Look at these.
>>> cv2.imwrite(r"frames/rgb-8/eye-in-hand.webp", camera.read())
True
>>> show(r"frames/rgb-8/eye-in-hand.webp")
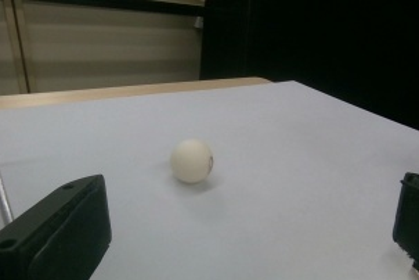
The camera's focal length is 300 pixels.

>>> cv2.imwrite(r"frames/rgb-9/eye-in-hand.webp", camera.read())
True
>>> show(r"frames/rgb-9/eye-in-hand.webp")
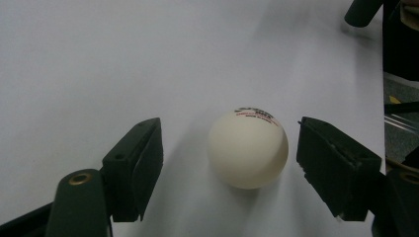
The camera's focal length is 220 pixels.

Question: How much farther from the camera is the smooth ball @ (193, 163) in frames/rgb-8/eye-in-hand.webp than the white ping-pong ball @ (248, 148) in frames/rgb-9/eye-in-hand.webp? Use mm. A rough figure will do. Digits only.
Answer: 164

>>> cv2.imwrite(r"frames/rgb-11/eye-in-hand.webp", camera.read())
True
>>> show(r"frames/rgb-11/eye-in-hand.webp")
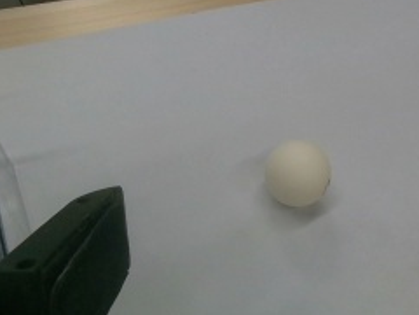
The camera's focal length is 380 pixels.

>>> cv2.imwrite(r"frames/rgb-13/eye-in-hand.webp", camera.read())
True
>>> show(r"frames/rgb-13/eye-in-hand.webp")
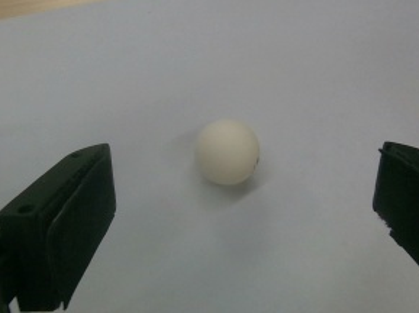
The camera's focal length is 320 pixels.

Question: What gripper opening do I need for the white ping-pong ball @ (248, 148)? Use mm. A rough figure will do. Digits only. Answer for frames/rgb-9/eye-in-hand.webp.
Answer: 38

